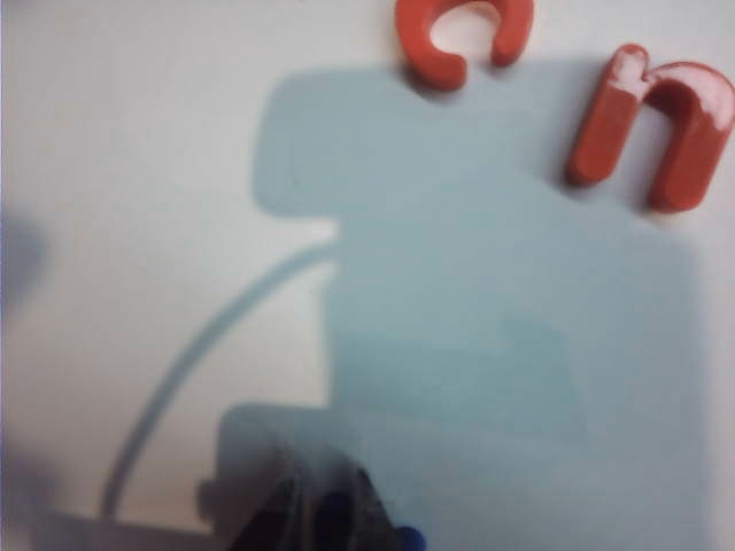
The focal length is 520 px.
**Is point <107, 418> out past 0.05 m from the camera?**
Yes.

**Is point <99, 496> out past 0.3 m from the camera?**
No.

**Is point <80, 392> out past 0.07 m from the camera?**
Yes.

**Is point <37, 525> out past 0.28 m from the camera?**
No.

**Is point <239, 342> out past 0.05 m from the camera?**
Yes.

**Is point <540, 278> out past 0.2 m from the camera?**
No.

